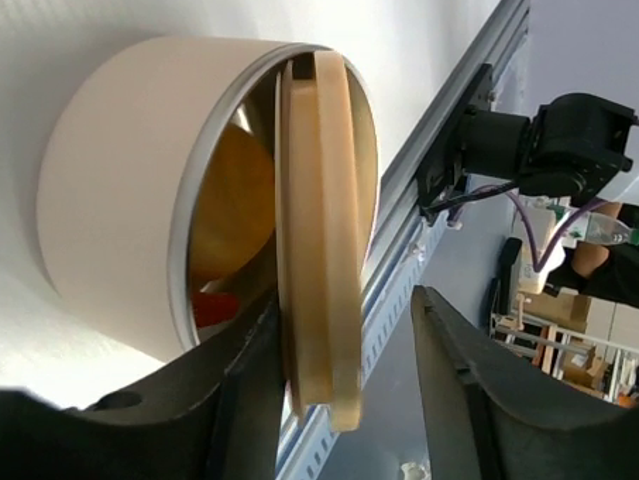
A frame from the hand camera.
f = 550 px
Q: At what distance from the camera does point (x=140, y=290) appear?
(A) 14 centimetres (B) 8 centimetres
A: A
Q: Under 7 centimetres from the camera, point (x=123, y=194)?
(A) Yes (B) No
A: B
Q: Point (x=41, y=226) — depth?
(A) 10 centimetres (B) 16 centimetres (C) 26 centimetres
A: B
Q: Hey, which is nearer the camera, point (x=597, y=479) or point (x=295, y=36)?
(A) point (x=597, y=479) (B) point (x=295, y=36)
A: A
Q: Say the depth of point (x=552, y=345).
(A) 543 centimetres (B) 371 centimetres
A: B
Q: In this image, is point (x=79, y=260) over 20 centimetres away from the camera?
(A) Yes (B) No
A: B
